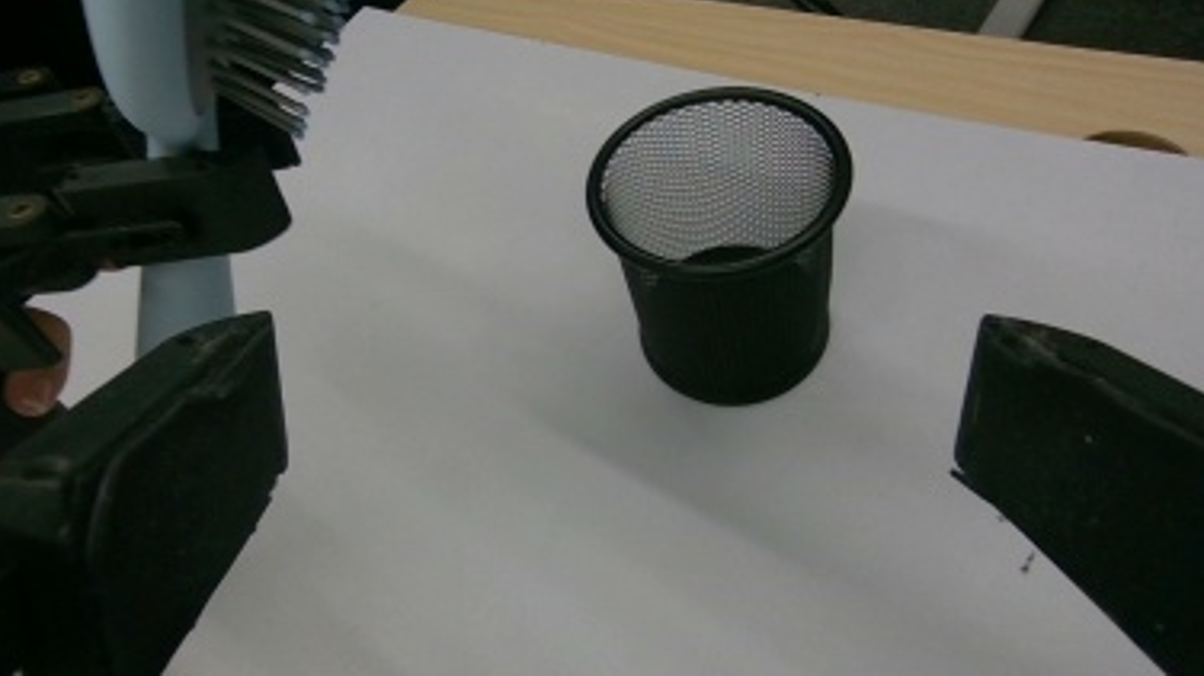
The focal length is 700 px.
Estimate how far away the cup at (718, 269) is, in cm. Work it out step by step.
Actual size ≈ 12.6 cm
Endpoints: (718, 88), (718, 402)
Size in the image = 402 - 88 = 314 px
Distance from the camera = focal length × actual size / size in the image = 700 × 12.6 / 314 = 28.1 cm
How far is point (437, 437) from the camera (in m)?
0.322
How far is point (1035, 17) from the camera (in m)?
1.276
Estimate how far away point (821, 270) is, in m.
0.244
